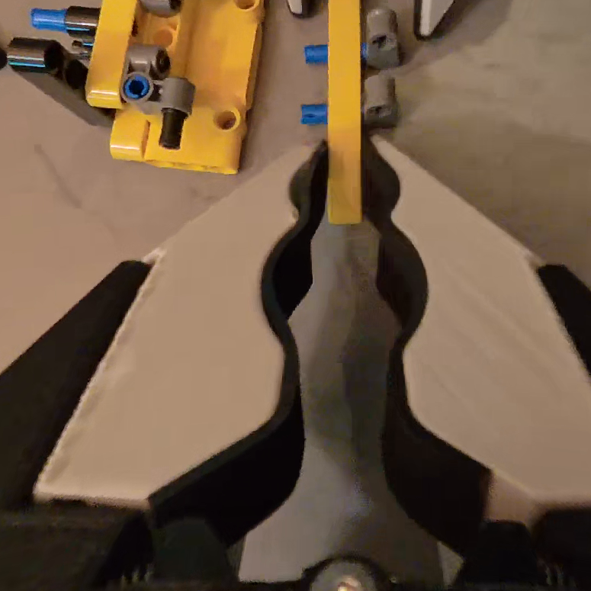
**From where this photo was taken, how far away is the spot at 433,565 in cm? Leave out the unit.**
14.4

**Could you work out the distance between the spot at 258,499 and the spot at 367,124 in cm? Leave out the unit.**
10.2

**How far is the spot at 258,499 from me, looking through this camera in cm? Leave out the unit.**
7.6

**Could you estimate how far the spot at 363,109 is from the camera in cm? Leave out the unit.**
14.7

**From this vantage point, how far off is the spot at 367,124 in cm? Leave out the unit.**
15.0

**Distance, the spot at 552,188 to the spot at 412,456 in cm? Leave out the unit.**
9.7

